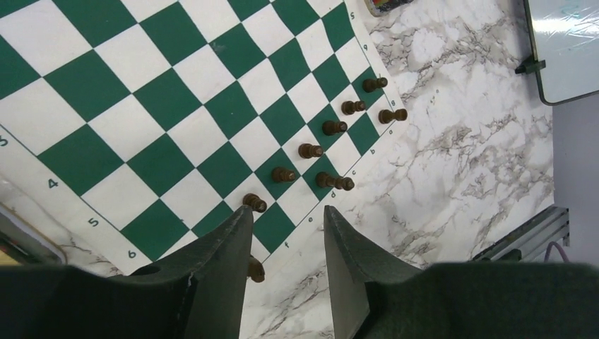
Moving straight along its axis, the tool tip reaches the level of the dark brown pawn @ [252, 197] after 3.1 inches.
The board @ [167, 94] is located 6.2 inches from the end effector's fingertips.
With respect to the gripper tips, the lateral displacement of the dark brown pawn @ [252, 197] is 1.5 inches left.
